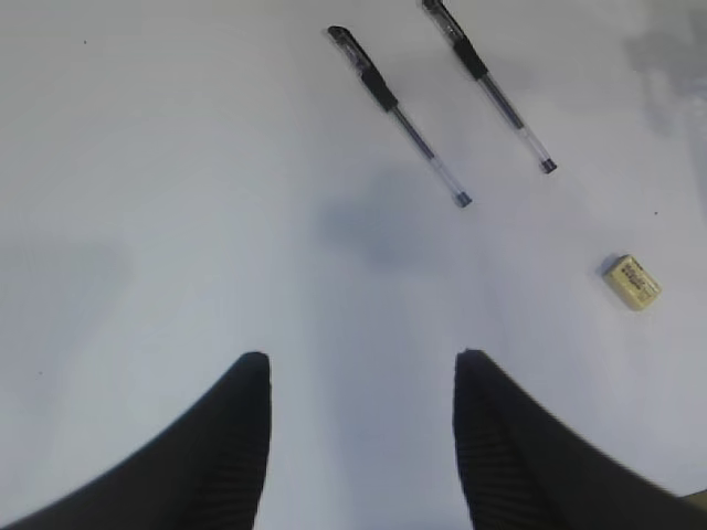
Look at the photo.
Q1. To center the gripper on the pens, go left or right? Answer in a sentence.
A1. With the gripper as reference, the pens sit to the right.

Q2. To center the gripper on the eraser, go left or right? Answer in a sentence.
A2. With the gripper as reference, the eraser sits to the right.

Q3. In the tool frame, where vertically is the pens compared with the gripper's line of pointing? Answer in a sentence.
A3. Measured in the wrist cam image, the pens's vertical distance from the end effector's aim line is 2.5 cm up.

Q4. Please tell me the depth of the eraser as seen from the camera. Answer in a sentence.
A4. In camera coordinates, the eraser has a depth of 36.6 cm.

Q5. Please estimate how far the pens lies ahead of the gripper tips along its pointing axis. Answer in a sentence.
A5. Depth-wise, along the approach, the pens lie in front of the fingers by 27.4 cm.

